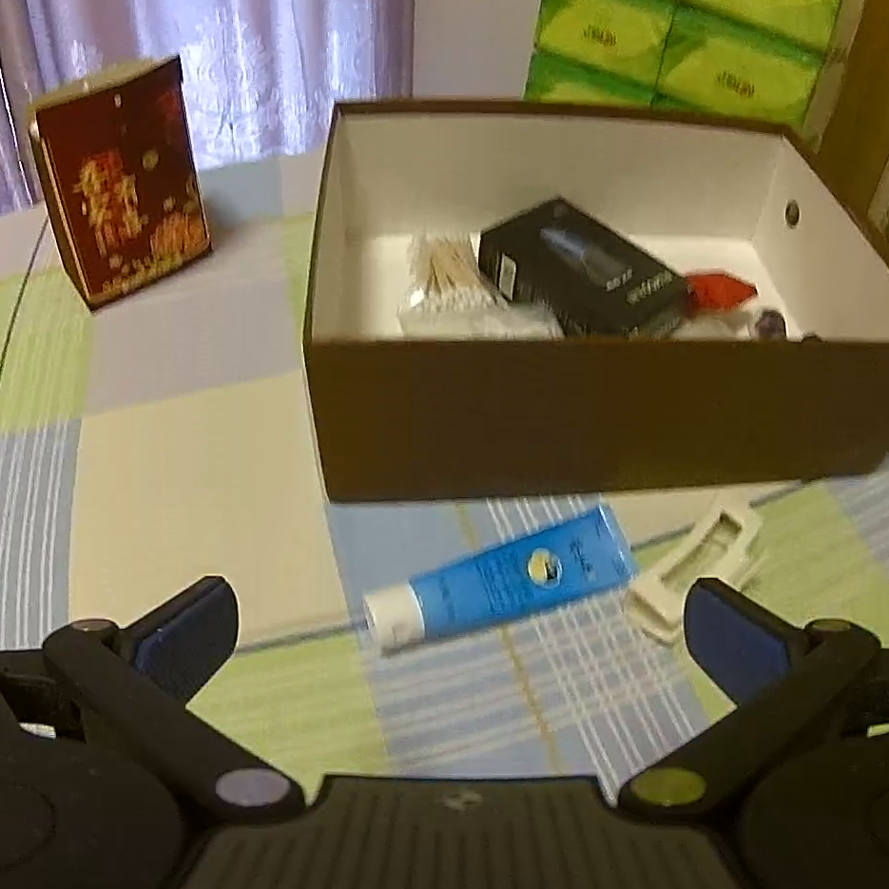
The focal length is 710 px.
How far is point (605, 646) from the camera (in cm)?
33.1
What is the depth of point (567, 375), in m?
0.309
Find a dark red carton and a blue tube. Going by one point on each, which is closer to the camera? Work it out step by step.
Dark red carton: at (121, 181), depth: about 40.2 cm
Blue tube: at (501, 580), depth: about 33.6 cm
Compare the depths: 33.6 < 40.2
Closer to the camera: blue tube
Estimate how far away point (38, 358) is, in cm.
43.1
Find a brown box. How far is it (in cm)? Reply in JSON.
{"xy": [601, 414], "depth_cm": 33.2}
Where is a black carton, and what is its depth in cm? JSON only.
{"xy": [577, 266], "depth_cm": 44.8}
